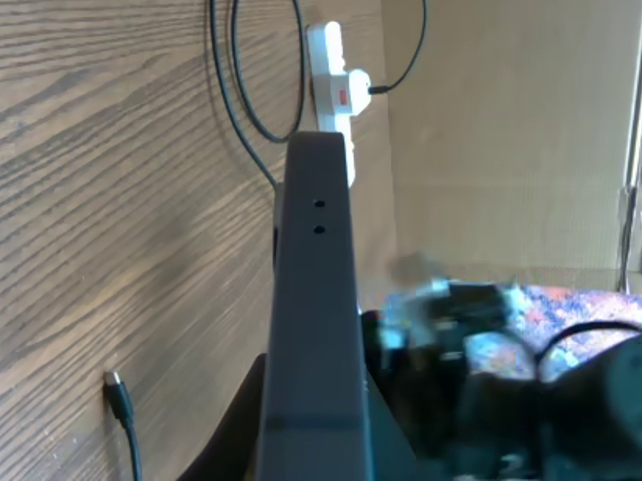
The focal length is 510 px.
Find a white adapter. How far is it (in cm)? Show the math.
Position in the image: (342, 97)
Edge pixels: (315, 105), (370, 100)
Span in the image = √((370 − 315)² + (105 − 100)²) = 55 px
Actual span ≈ 6.5 cm
Depth = focal length × actual span ÷ span in the image = 510 × 6.5 ÷ 55 = 60.3 cm
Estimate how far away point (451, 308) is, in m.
0.268
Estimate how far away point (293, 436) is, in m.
0.066
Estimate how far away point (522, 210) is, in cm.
97.7
